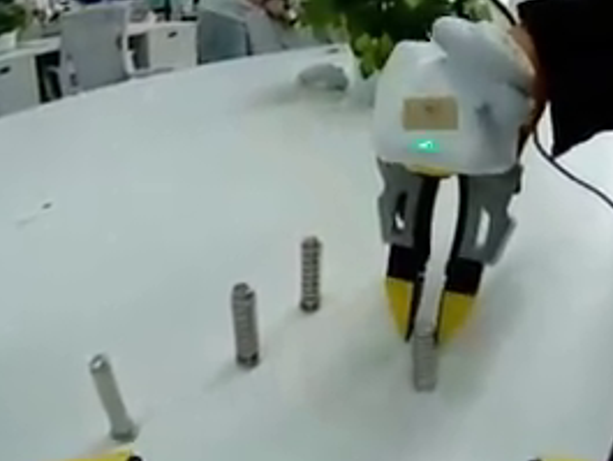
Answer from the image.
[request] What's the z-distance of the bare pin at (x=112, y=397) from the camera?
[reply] It's 23.5 centimetres away.
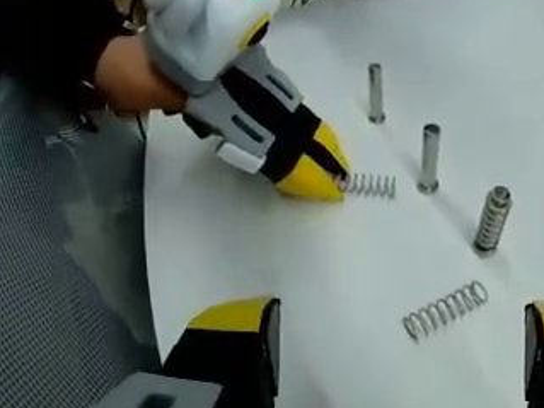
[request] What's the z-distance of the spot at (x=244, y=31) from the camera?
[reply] It's 18.9 centimetres away.
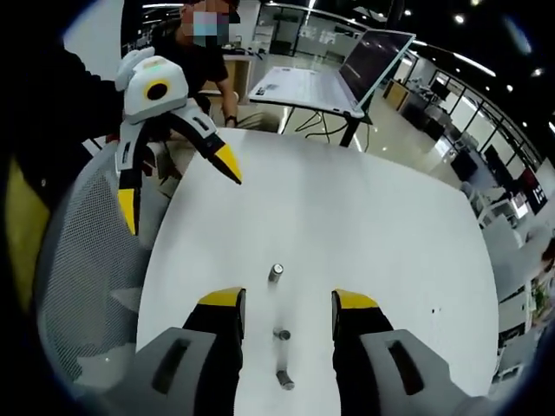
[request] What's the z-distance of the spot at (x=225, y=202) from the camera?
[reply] It's 33.6 centimetres away.
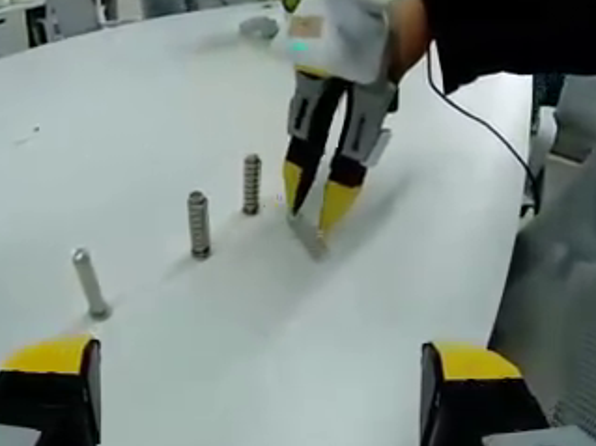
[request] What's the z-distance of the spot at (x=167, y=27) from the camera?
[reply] It's 106.8 centimetres away.
